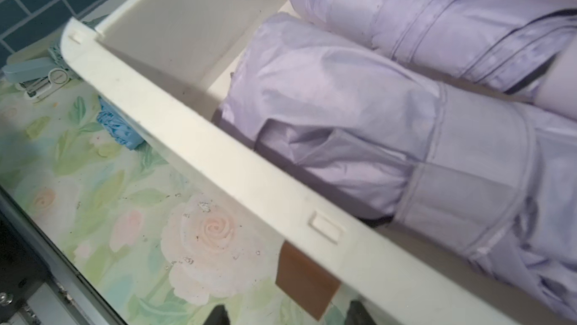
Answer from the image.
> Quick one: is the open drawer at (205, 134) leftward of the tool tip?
yes
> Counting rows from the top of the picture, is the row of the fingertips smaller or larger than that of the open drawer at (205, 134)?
larger
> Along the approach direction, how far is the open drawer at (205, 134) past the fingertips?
0.022 metres
